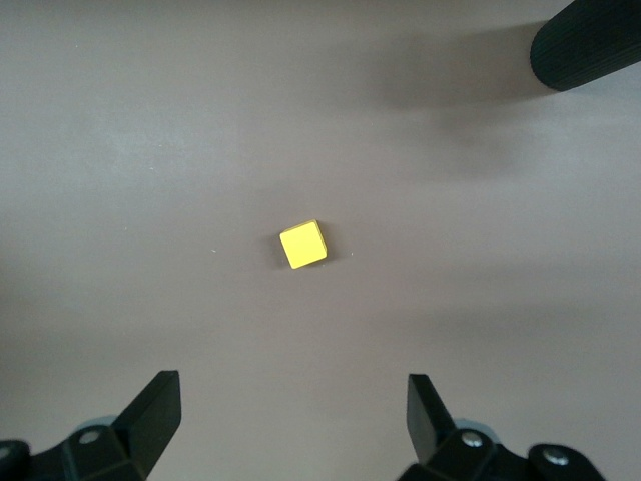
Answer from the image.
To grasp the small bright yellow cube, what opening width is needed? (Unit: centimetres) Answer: Roughly 5.0 cm.
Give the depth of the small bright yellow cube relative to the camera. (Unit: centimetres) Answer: About 50.3 cm from the camera.
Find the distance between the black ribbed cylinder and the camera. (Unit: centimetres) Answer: Its depth is about 40.1 cm.
